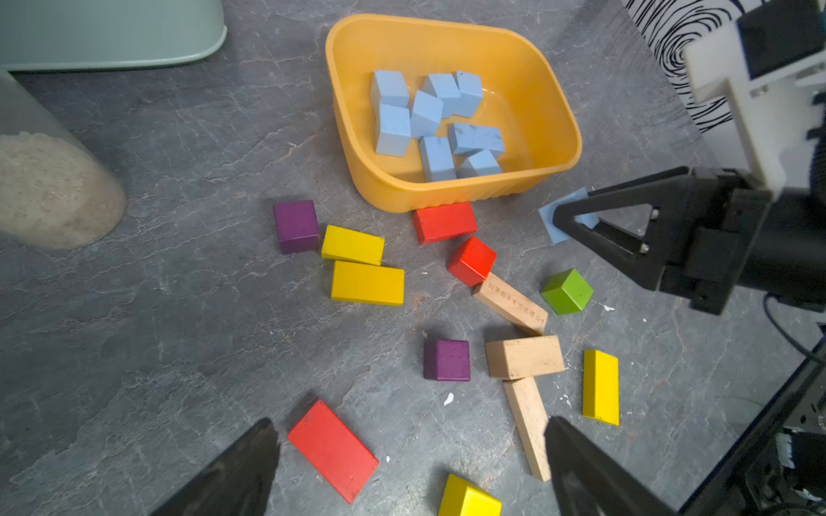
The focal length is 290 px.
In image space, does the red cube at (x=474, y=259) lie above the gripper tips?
Yes.
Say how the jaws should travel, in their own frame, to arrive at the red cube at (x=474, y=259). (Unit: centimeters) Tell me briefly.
You'd move 5.8 cm right, 2.8 cm down and 17.0 cm forward.
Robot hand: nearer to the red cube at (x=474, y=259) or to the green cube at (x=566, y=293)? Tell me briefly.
It would be the red cube.
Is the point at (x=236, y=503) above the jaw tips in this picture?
No.
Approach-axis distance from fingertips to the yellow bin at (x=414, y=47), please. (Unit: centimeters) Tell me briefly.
Roughly 28.2 cm ahead of the tips.
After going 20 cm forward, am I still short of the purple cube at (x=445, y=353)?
No
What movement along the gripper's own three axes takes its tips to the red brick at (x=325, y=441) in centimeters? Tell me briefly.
5.8 cm left, 10.3 cm down and 6.0 cm forward, gripper frame.
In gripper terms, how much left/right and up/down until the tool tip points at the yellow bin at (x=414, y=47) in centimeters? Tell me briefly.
Approximately 0.4 cm right and 13.5 cm up.
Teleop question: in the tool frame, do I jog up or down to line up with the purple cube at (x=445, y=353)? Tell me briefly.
It's down.
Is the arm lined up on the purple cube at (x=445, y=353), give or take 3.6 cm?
No
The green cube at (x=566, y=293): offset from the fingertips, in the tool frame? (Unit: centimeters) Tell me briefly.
It's 15.2 cm right, 6.6 cm down and 17.6 cm forward.
